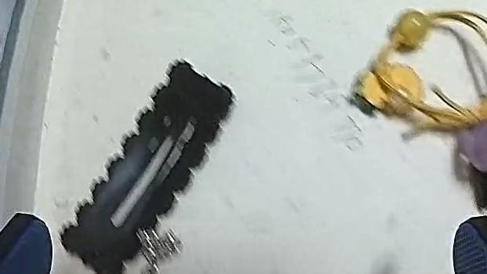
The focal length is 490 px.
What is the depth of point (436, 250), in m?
0.153
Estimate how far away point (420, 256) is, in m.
0.153
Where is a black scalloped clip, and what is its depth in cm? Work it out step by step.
Pixel: (156, 164)
Endpoints: (119, 154), (178, 192)
Apparent span = √((178 − 119)² + (192 − 154)²) = 70 px
Real span ≈ 2.5 cm
Depth = focal length × real span ÷ apparent span = 490 × 2.5 ÷ 70 = 17.5 cm
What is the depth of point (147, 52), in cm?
18.9
